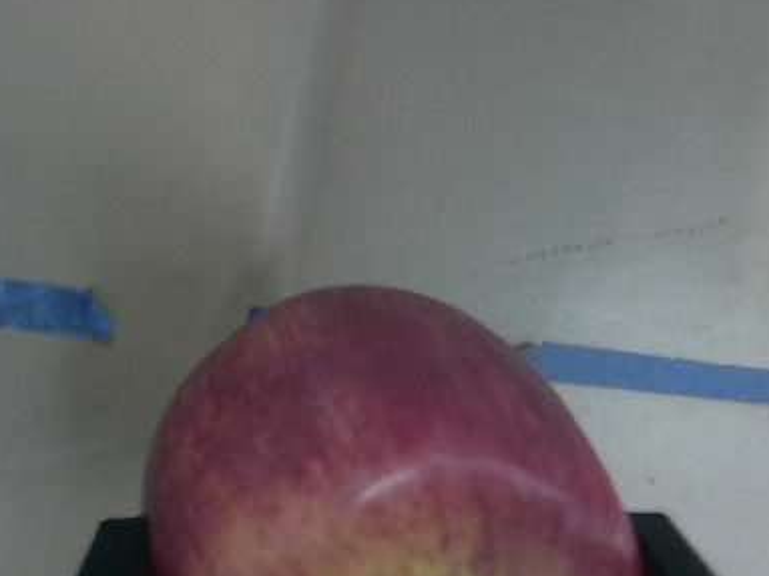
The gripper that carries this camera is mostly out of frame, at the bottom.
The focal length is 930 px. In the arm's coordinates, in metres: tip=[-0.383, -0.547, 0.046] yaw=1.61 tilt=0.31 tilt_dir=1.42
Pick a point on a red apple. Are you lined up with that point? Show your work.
Red apple: at (384, 512)
Spot straight below the gripper: (378, 550)
Offset right in the image ≈ -0.006 m
Offset up in the image ≈ 0.018 m
Image right, in the arm's axes = (cos(yaw), sin(yaw)) = (cos(1.61), sin(1.61)) = (-0.039, 0.999)
Image up, in the arm's axes = (-sin(yaw), cos(yaw)) = (-0.999, -0.039)
Move = offset right * image right + offset up * image up = -0.006 * (-0.039, 0.999) + 0.018 * (-0.999, -0.039) = (-0.018, -0.007) m
Target = tip + move = (-0.383, -0.547) + (-0.018, -0.007) = (-0.401, -0.554) m
Length of the move = sqrt((-0.018)^2 + (-0.007)^2) = 0.019 m
Lined up (within 0.02 m)? 0.019 < 0.02, so yes
